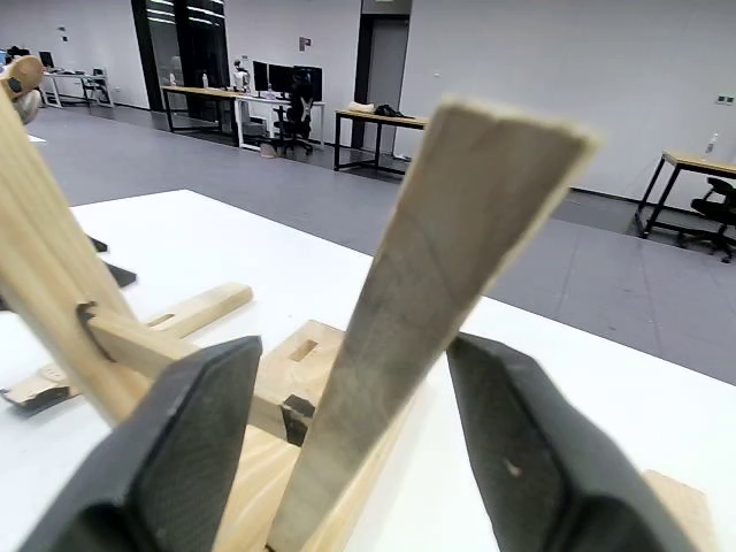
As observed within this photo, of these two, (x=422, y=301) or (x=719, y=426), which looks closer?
(x=422, y=301)

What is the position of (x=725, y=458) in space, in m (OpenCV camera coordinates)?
(0.284, 0.121, 0.267)

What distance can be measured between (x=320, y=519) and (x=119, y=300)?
127 millimetres

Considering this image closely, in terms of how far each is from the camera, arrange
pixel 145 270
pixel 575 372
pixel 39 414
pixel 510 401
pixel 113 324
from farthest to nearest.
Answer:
pixel 145 270, pixel 575 372, pixel 39 414, pixel 113 324, pixel 510 401

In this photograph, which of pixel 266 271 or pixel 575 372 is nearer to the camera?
pixel 575 372

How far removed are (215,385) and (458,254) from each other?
5.7 cm

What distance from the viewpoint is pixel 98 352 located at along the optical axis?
0.476 ft

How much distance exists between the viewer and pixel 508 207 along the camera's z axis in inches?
2.38

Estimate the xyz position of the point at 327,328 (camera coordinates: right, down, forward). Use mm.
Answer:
(-36, 24, 338)

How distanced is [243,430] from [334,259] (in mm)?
443

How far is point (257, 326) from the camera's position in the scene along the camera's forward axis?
37.4 cm

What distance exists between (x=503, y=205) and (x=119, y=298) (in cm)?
16.6

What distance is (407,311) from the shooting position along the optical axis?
0.076m

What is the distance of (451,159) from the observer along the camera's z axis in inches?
2.41

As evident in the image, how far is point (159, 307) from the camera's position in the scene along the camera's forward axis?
1.301 feet

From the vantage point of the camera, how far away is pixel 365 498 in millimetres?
222

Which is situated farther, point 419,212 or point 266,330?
point 266,330

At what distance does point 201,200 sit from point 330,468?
2.372ft

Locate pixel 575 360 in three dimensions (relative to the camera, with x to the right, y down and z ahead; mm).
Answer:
(219, 58, 361)

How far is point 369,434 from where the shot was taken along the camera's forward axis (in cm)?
9.9

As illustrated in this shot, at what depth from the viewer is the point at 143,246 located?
510mm

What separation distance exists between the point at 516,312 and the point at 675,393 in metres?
0.165

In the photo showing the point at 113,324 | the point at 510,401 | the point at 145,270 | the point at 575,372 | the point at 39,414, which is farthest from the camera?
the point at 145,270
